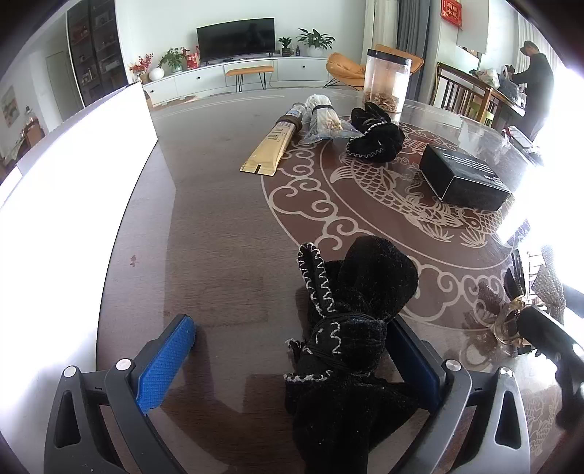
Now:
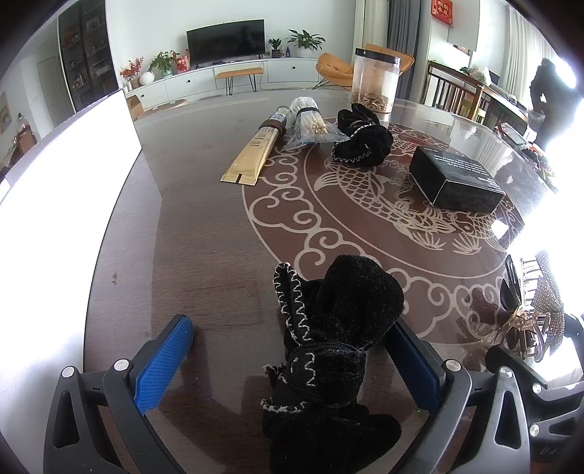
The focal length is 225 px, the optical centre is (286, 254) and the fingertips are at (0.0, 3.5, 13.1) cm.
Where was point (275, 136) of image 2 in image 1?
[292, 131]
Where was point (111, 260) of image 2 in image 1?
[129, 244]
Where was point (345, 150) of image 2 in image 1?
[359, 145]
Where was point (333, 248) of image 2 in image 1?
[350, 235]
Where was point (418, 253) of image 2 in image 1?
[428, 244]
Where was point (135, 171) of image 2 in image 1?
[152, 160]
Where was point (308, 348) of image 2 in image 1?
[333, 319]
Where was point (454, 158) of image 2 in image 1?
[463, 157]
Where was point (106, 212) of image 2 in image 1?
[124, 198]
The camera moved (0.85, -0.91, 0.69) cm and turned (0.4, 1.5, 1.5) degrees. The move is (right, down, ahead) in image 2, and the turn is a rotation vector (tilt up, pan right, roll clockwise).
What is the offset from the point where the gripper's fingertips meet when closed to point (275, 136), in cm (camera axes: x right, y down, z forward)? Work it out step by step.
In image 1: (292, 131)
Lens distortion: too large to triangulate
Estimated depth ~ 21.2 cm
Right of the camera ~ -1.2 cm
Down from the camera ~ -12.3 cm
Offset = (right, down, depth) - fingertips = (-1.2, -12.3, 21.2) - (0.0, 3.5, 13.1) = (-1.2, -15.8, 8.1) cm
Between the fingers? no
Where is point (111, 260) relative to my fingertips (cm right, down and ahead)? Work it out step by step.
In image 1: (129, 244)
Lens distortion: too large to triangulate
Estimated depth ~ 13.8 cm
Right of the camera ~ -13.9 cm
Down from the camera ~ 0.5 cm
Offset = (right, down, depth) - fingertips = (-13.9, 0.5, 13.8) - (0.0, 3.5, 13.1) = (-13.9, -3.0, 0.7) cm
Between the fingers? no
